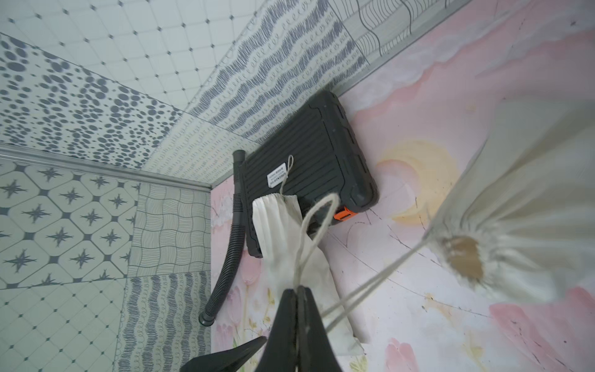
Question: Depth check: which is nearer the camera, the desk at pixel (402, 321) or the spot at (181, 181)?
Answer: The desk at pixel (402, 321)

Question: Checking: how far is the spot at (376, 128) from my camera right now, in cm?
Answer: 45.9 cm

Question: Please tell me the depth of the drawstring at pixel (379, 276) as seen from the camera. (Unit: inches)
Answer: 15.6 in

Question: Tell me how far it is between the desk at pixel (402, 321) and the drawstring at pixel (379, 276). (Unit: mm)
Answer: 73 mm

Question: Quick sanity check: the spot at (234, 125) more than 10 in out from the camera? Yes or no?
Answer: Yes

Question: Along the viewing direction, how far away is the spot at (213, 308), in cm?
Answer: 69.3 cm

